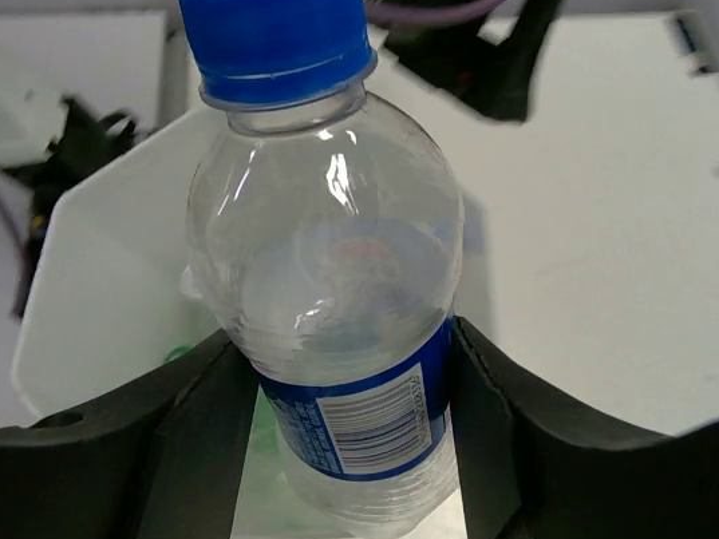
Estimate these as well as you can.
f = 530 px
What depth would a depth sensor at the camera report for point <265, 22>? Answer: It's about 0.075 m away.
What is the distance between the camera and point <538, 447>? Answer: Its depth is about 0.063 m.
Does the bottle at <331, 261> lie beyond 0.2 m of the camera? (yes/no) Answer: no
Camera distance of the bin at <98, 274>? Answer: About 0.276 m from the camera.
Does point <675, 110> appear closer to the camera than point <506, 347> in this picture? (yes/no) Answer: no
